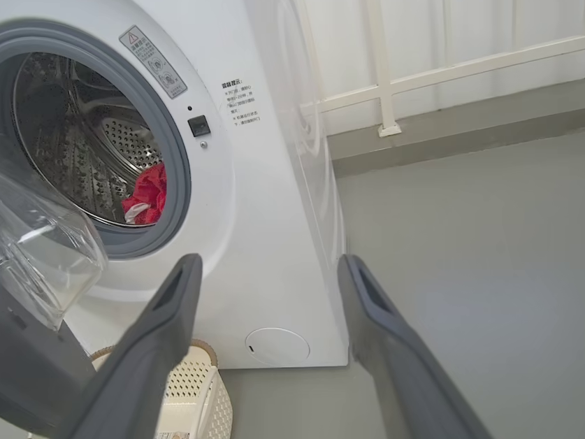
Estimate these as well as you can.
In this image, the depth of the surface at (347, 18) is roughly 36.8 in.
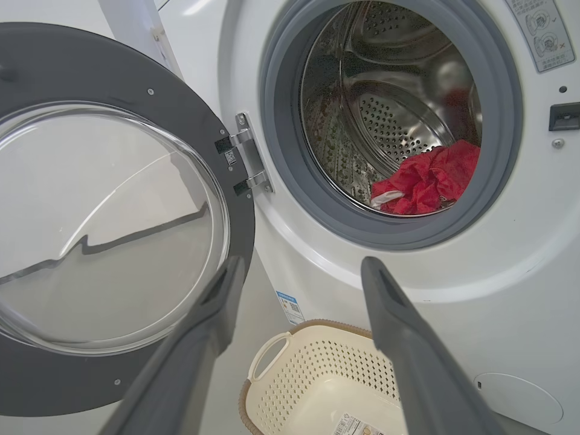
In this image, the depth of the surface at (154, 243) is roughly 15.4 in.
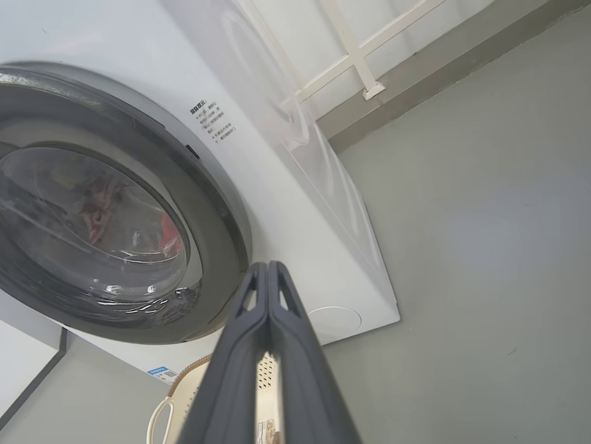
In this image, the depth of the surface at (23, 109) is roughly 10.2 in.
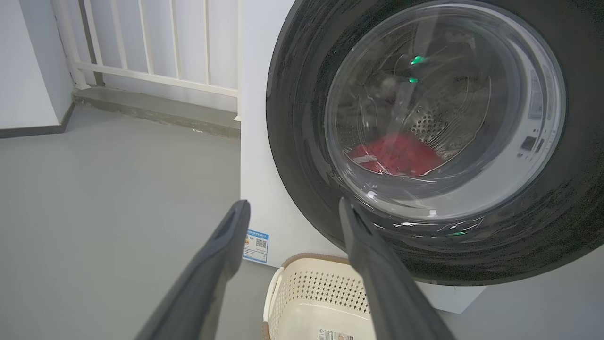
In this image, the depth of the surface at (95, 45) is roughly 42.1 in.
